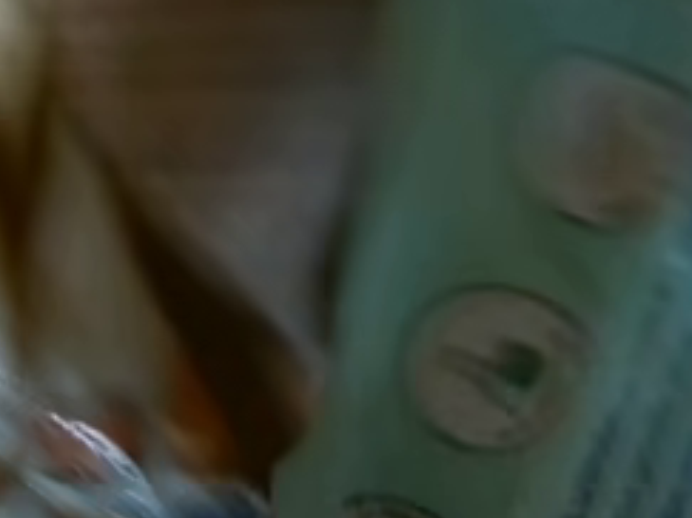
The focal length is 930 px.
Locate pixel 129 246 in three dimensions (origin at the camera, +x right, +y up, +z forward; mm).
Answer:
(-23, 1, 96)

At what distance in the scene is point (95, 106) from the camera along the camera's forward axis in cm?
9.1

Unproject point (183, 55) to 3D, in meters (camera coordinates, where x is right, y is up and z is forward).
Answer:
(-0.015, 0.019, 0.087)

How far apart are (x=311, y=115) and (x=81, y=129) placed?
2.4 centimetres

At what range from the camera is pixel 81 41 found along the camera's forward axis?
0.087 meters

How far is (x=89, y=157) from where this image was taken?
0.093 meters

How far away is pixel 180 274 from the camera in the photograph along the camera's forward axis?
98 millimetres

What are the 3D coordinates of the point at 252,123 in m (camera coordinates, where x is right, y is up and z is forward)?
(-0.009, 0.013, 0.090)

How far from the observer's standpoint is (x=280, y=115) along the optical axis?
8.9 centimetres

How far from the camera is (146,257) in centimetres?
9.7

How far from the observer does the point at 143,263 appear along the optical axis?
3.80 inches

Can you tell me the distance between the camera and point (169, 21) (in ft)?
0.280

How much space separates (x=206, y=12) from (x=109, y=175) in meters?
0.020

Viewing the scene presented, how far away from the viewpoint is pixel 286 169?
92 millimetres
